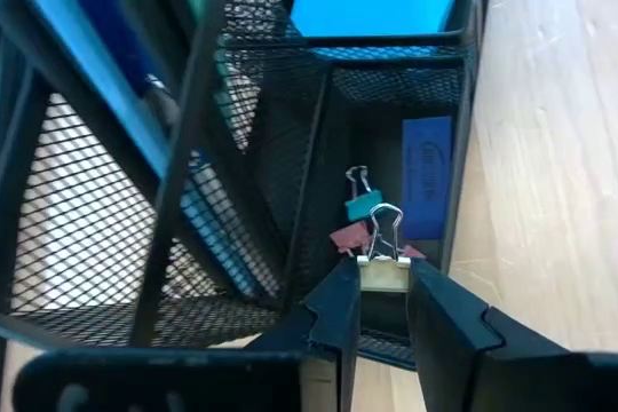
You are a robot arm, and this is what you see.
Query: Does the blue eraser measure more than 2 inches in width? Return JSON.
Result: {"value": false}
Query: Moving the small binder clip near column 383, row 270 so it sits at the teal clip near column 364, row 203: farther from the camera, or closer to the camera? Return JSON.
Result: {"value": "farther"}
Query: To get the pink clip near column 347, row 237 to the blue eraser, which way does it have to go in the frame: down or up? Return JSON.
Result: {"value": "up"}
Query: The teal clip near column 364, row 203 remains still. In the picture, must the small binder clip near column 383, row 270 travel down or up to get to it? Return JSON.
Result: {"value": "up"}
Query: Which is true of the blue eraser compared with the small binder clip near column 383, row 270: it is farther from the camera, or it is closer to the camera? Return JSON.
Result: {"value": "farther"}
